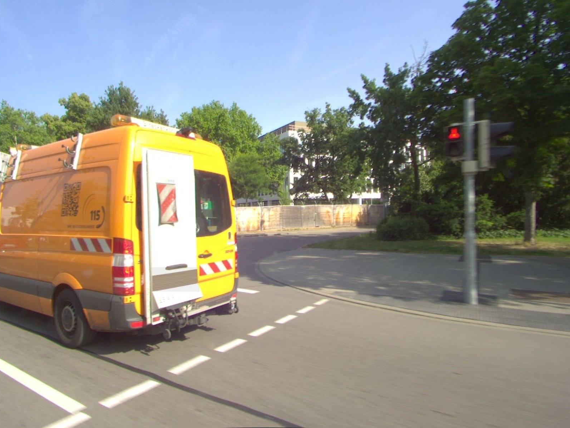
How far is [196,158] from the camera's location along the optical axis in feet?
13.1

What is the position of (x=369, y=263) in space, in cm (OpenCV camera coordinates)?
(266, 152, 1124)

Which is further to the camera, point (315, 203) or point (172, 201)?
point (315, 203)

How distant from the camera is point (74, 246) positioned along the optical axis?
13.0 ft

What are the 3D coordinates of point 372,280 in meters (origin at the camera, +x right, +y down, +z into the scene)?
(2.09, 1.55, 8.57)

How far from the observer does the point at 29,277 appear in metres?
4.54

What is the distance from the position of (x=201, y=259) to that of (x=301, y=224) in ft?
101

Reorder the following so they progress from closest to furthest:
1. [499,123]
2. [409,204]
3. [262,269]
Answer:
[499,123]
[262,269]
[409,204]

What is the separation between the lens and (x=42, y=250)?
438 centimetres

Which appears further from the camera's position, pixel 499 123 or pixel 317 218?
pixel 317 218

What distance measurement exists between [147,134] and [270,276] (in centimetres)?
626

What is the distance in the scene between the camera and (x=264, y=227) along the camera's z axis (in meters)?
31.9

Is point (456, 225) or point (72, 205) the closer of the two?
point (72, 205)

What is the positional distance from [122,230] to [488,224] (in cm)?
1901

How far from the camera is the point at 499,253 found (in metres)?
13.6

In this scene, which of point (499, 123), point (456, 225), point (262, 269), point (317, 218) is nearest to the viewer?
point (499, 123)

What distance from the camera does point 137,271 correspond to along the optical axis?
3.54 meters

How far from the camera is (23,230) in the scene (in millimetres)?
4701

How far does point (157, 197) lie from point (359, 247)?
47.2 feet

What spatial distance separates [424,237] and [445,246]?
2.59 metres

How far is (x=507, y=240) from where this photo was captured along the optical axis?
55.6ft

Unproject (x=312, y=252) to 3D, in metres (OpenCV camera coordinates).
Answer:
(1.16, 1.62, 15.26)

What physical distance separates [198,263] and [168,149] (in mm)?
1290
